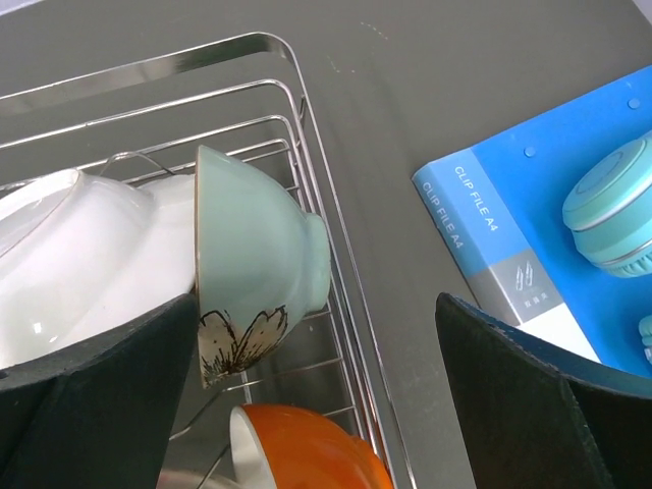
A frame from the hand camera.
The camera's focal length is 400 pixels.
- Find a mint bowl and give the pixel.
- 260,256
